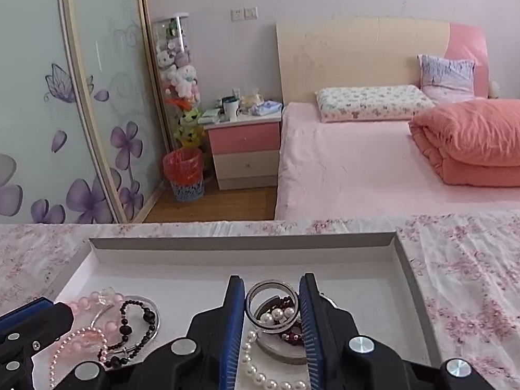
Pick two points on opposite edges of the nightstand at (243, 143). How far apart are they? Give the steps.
Real span ≈ 46.3 cm
Edge pixels: (241, 115), (247, 188)
Apparent span = √((247 − 241)² + (188 − 115)²) = 73 px
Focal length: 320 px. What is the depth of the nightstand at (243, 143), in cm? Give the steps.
Distance = focal length × real span / apparent span = 320 × 46.3 / 73 = 203.0 cm
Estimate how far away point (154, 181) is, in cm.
207.0
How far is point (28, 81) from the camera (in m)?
0.950
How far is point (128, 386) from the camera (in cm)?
6.6
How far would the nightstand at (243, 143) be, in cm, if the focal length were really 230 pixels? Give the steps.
Distance = focal length × real span / apparent span = 230 × 46.3 / 73 = 145.9 cm
